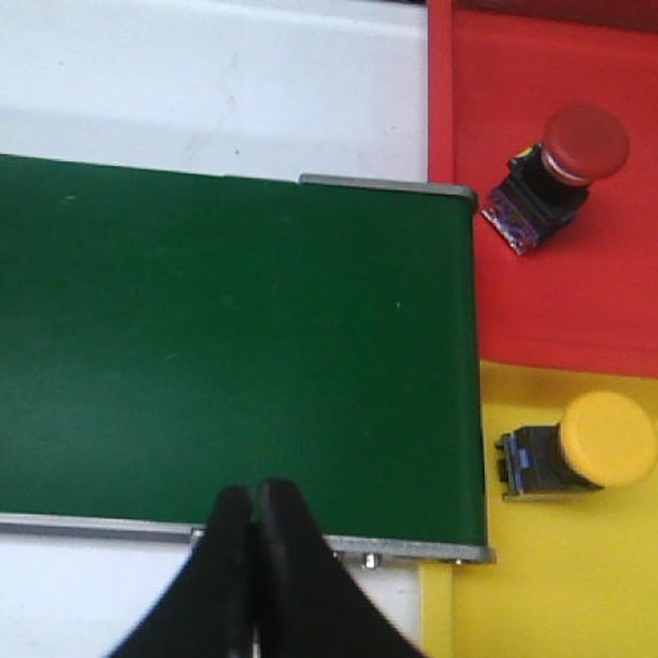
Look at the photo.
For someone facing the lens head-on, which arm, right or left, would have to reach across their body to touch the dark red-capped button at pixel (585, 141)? Right.
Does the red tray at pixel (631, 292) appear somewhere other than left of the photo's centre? Yes.
